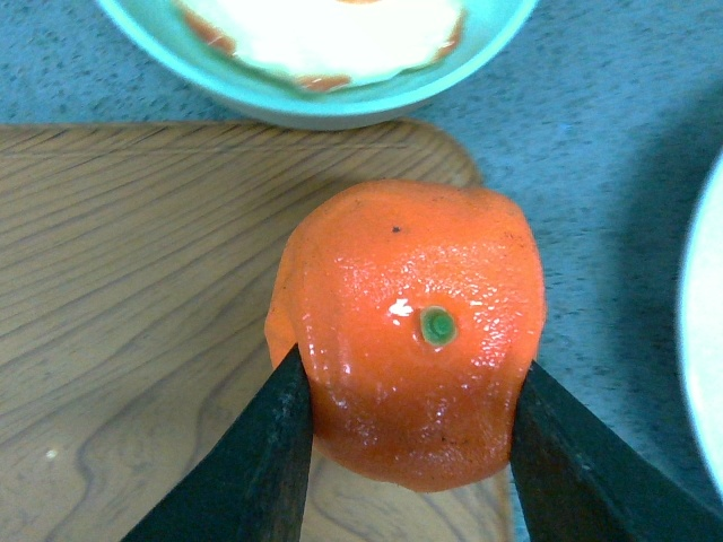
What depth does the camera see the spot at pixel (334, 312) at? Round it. approx. 3 in
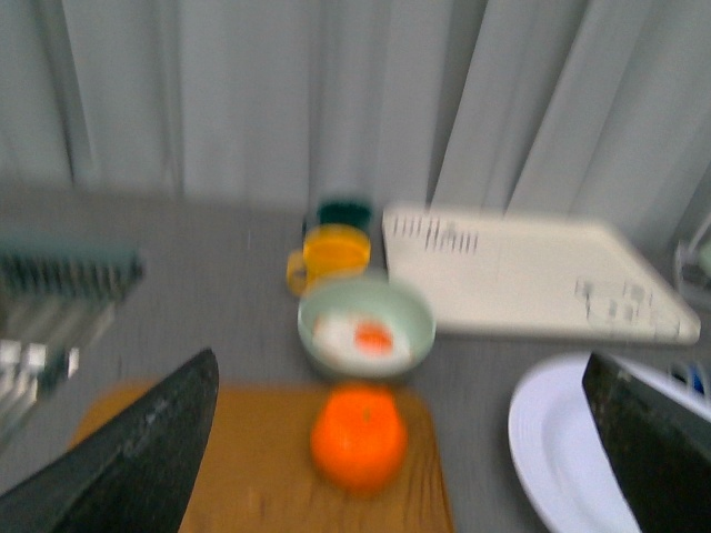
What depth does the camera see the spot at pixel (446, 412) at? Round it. approx. 16 in
